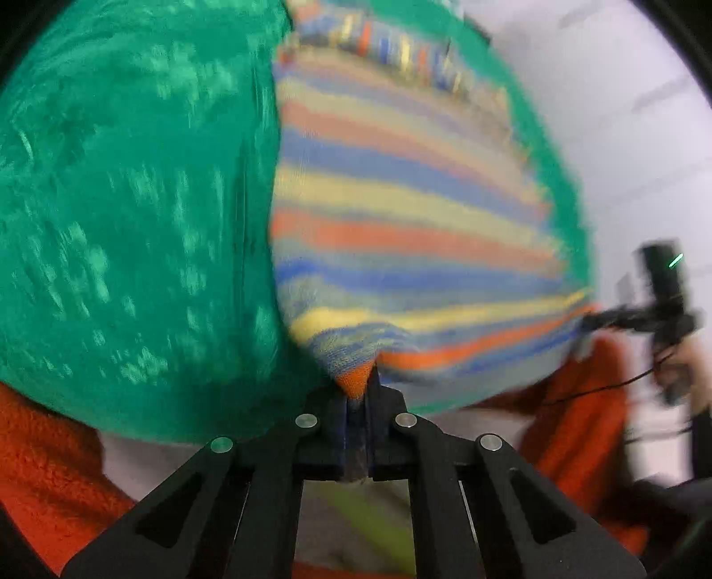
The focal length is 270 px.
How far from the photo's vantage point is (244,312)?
0.105 metres

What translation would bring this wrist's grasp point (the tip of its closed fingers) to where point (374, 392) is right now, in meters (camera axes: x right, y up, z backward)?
(0.008, 0.003, 0.046)

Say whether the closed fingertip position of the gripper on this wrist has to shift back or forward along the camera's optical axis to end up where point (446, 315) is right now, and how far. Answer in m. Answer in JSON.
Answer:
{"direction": "forward", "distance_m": 0.028}

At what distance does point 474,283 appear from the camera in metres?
0.169

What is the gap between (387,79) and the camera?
146 millimetres

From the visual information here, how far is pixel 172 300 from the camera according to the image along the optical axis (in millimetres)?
94

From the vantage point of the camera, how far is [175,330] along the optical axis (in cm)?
9.4

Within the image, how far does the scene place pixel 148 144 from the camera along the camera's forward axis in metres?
0.087

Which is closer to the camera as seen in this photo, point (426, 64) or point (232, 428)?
point (232, 428)

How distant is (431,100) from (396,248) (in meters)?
0.131

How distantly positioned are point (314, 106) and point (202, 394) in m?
0.151

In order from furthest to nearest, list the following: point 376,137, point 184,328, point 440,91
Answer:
point 440,91, point 376,137, point 184,328

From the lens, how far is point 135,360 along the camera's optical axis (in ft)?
0.280

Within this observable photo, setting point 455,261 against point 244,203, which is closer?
point 244,203

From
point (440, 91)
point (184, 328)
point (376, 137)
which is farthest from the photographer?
point (440, 91)

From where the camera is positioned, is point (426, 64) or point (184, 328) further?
point (426, 64)

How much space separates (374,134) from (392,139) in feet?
0.043

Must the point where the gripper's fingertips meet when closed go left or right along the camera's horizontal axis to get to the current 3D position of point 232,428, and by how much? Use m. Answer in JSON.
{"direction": "left", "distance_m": 0.052}

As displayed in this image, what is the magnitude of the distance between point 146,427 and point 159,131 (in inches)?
5.38

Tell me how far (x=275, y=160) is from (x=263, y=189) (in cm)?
1.7

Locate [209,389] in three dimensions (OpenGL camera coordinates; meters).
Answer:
(-0.059, -0.040, -0.099)

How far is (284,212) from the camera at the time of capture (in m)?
0.113

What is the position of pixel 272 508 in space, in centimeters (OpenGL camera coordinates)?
(-1.6, -4.4, -4.2)

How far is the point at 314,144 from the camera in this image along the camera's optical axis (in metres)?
0.122

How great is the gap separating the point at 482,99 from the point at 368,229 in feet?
0.708

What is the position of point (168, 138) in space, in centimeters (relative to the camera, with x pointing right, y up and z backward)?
(-8.5, 7.3, -9.1)

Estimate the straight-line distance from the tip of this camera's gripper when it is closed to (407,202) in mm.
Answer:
93
